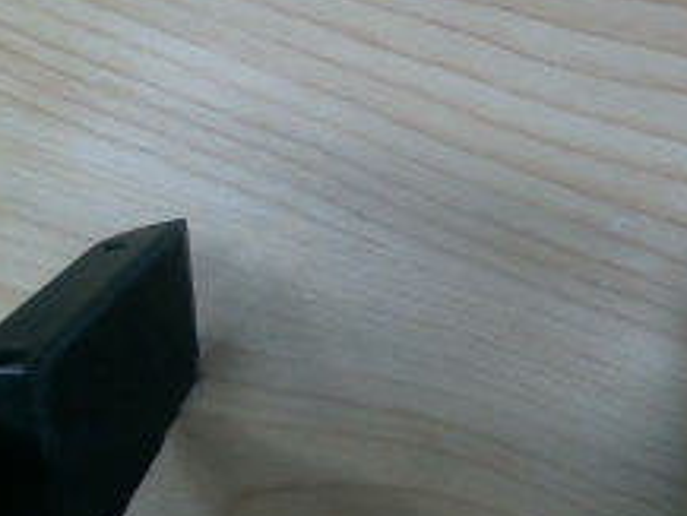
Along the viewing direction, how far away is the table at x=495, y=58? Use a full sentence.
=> In camera coordinates, the table at x=495, y=58 has a depth of 0.12 m.
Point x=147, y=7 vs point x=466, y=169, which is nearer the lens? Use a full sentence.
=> When point x=147, y=7 and point x=466, y=169 are compared by distance to the camera, the closer is point x=466, y=169.
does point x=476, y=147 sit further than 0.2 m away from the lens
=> no
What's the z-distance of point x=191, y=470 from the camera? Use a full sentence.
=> From the look of it, point x=191, y=470 is 0.10 m from the camera.
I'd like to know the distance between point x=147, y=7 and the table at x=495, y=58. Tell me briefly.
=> Point x=147, y=7 and the table at x=495, y=58 are 0.07 m apart.
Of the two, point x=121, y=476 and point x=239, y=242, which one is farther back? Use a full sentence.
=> Comparing point x=121, y=476 with point x=239, y=242, the object at greater depth is point x=239, y=242.
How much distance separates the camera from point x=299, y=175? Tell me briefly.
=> The scene depth at point x=299, y=175 is 0.12 m.
